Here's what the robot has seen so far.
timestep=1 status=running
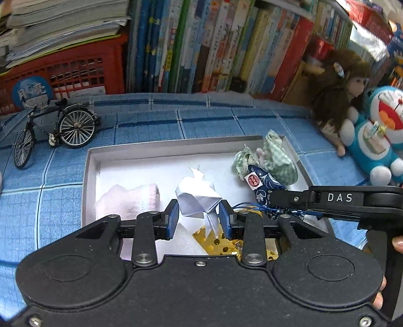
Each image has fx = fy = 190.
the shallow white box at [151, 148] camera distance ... 23.7 cm
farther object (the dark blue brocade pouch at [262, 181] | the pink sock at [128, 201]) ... The dark blue brocade pouch
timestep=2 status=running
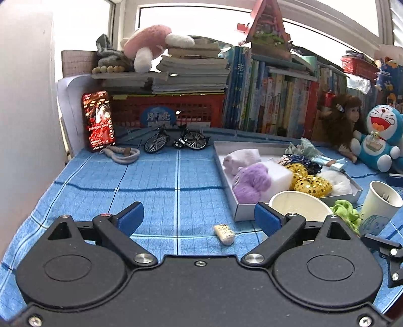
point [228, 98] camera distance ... 54.4 cm
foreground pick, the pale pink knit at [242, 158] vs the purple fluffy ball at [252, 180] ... The purple fluffy ball
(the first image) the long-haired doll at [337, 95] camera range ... 32.7 cm
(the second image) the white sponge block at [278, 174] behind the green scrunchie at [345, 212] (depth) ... 10.2 cm
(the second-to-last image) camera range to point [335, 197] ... 10.9 cm
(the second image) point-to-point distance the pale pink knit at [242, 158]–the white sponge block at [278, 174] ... 7.7 cm
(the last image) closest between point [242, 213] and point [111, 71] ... Point [242, 213]
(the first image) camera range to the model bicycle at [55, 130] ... 23.0 cm
